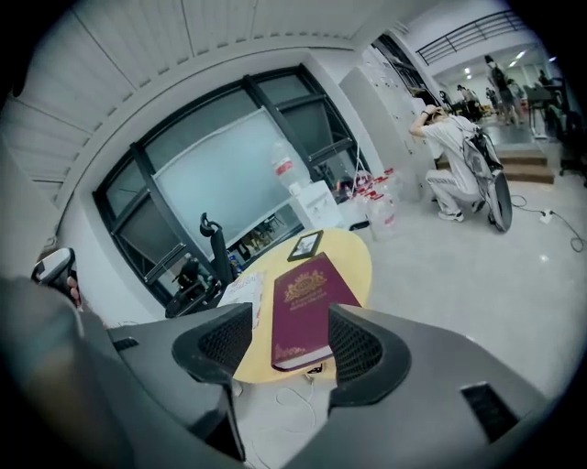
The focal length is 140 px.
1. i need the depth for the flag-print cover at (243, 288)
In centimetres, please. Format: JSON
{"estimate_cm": 45.6}
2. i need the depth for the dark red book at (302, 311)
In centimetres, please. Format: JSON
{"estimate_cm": 22.6}
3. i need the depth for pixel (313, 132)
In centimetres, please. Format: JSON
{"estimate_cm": 170.3}
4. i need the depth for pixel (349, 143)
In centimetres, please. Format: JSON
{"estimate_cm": 170.3}
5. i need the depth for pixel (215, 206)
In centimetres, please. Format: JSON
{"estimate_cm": 146.9}
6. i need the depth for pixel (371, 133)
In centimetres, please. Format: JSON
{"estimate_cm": 139.3}
